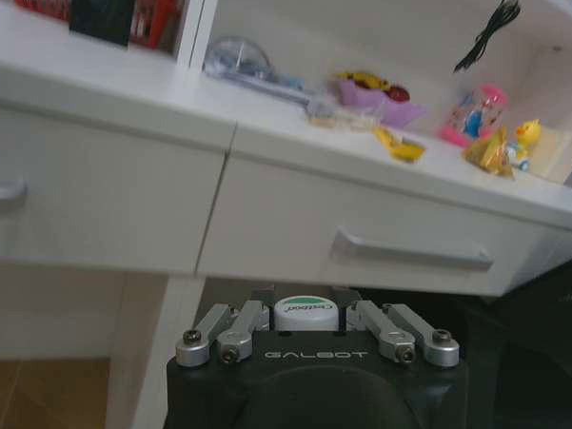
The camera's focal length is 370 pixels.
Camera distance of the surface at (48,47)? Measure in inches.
12.8 inches

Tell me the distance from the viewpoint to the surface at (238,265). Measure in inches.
14.2 inches

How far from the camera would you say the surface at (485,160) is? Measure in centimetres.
62.6 centimetres

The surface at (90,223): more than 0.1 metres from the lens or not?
yes

